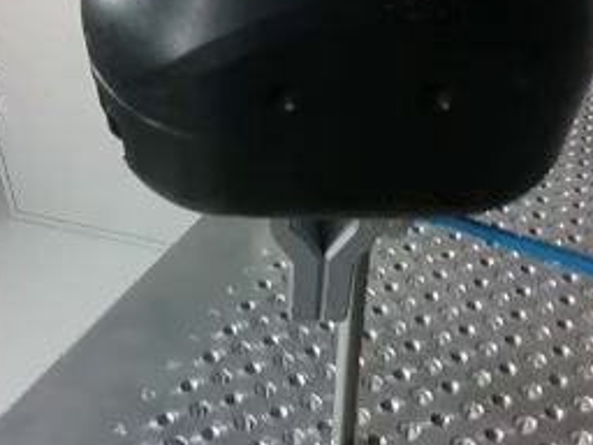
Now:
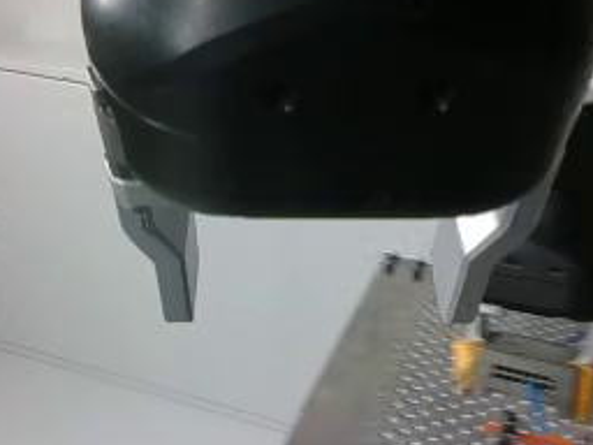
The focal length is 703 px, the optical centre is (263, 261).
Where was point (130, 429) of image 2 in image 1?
hidden
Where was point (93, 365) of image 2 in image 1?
[119, 231]
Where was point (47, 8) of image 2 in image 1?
out of view
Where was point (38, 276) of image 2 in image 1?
[53, 143]
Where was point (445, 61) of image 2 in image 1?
on the gripper
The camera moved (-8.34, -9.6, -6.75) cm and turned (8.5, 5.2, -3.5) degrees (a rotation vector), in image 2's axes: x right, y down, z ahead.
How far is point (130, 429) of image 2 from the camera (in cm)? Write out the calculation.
In image 1: hidden, so can't triangulate
Depth: about 149.4 cm
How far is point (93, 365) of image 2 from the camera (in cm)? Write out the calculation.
In image 1: (119, 231)
Lens distortion: small
Corrected for the turn = (119, 231) rotated by (-8.5, -5.2, 3.5) degrees = (49, 325)
Shift in x = 49 - 93 = -44 px
Pixels from centre = 49 - 263 = -214 px
Depth = (focal length * move right - pixels from centre * move ahead) / shift = (703 * (-8.34) - (-214) * (-6.75)) / (-44) = (-5863.02 - 1444.5) / (-44) = -7307.52 / (-44) = 166.1 cm
